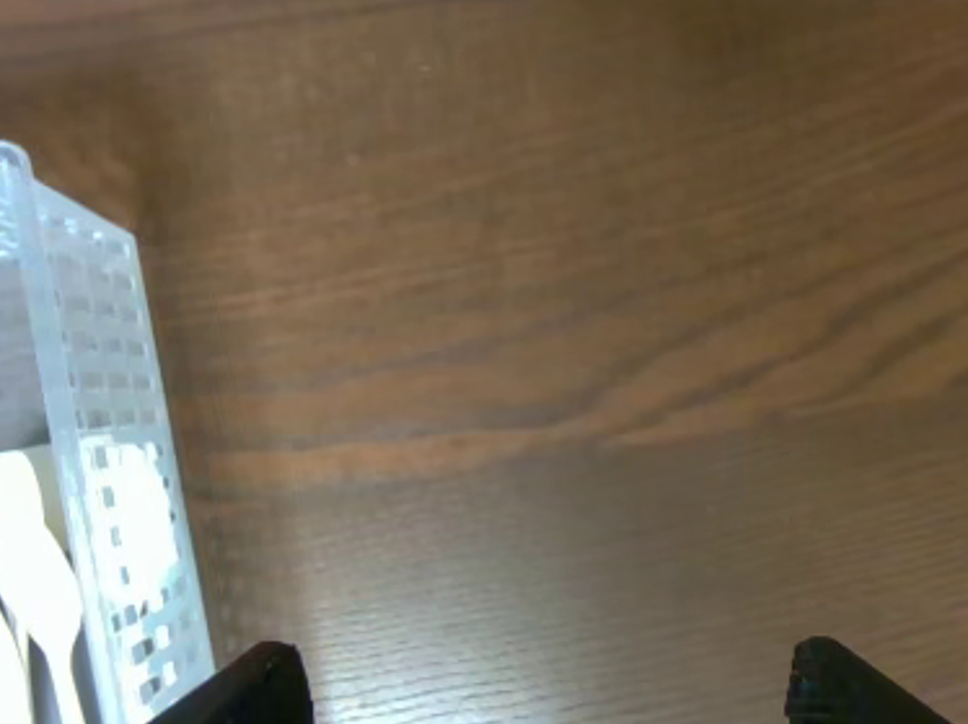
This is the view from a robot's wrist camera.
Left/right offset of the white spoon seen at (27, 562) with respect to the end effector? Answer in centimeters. left: 20.4 cm
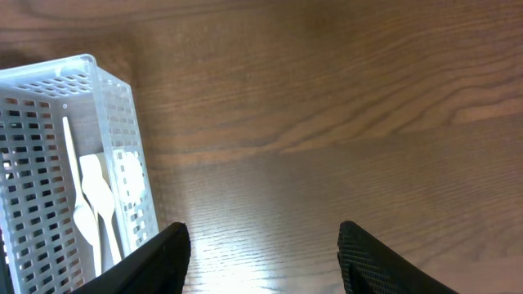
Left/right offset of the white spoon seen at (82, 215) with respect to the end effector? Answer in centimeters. left: 22.6 cm
